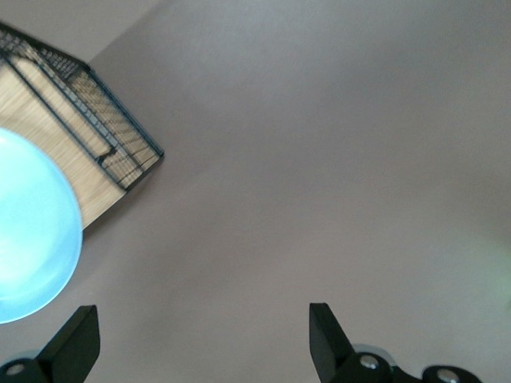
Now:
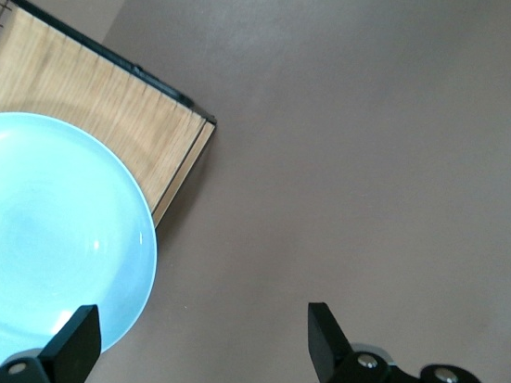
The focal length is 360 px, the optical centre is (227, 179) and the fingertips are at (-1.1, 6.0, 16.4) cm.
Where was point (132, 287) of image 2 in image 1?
[49, 279]
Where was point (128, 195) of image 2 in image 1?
[69, 212]
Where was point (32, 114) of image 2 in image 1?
[9, 132]
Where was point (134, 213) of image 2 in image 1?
[69, 227]
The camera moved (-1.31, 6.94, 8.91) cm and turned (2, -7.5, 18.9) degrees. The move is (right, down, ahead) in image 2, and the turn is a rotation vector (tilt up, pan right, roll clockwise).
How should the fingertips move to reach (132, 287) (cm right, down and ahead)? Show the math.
Same point in image 1: (49, 279)
Lens distortion: small
Without the rotation = (49, 279) rotated by (-2, 7.5, -18.9) degrees = (143, 331)
Shift in y = 331 − 287 = 44 px
Pixels from centre = 331 − 179 = 152 px
Depth = (focal length × move down − pixels from centre × move ahead) ÷ shift = (360 × 6.94 − 152 × 8.91) ÷ 44 = (2498.4 − 1354.32) ÷ 44 = 1144.08 ÷ 44 = 26.0 cm
Right of the camera = (x − centre x) × depth ÷ focal length = (132 − 227) × 26.0 ÷ 360 = -6.9 cm
Down from the camera = (y − centre y) × depth ÷ focal length = (287 − 179) × 26.0 ÷ 360 = 7.8 cm
Offset = (right, down, depth) − fingertips = (-6.9, 7.8, 26.0) − (-1.1, 6.0, 16.4) = (-5.8, 1.8, 9.6) cm
Is that point where the fingertips would close? no
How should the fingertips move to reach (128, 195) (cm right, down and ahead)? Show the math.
Same point in image 1: (69, 212)
Lens distortion: small
Without the rotation = (69, 212) rotated by (-2, 7.5, -18.9) degrees = (141, 263)
Shift in y = 263 − 195 = 68 px
Pixels from centre = 263 − 179 = 84 px
Depth = (focal length × move down − pixels from centre × move ahead) ÷ shift = (360 × 6.94 − 84 × 8.91) ÷ 68 = (2498.4 − 748.44) ÷ 68 = 1749.96 ÷ 68 = 25.7 cm
Right of the camera = (x − centre x) × depth ÷ focal length = (128 − 227) × 25.7 ÷ 360 = -7.1 cm
Down from the camera = (y − centre y) × depth ÷ focal length = (195 − 179) × 25.7 ÷ 360 = 1.1 cm
Offset = (right, down, depth) − fingertips = (-7.1, 1.1, 25.7) − (-1.1, 6.0, 16.4) = (-6.0, -4.9, 9.3) cm
Is that point where the fingertips would close? no
